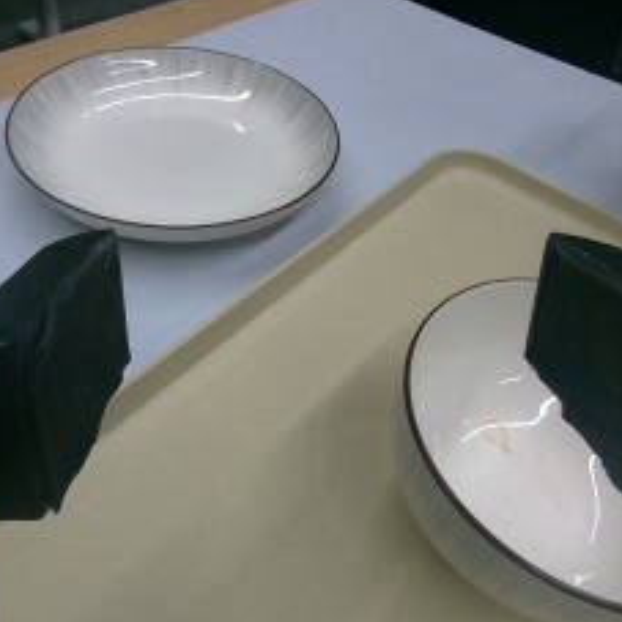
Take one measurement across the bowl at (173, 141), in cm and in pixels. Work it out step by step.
Actual span ≈ 17.6 cm
Edge pixels: (9, 143), (338, 143)
Span in pixels = 338 - 9 = 329 px
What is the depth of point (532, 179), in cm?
36.5
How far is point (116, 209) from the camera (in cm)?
31.2
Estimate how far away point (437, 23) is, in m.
0.547
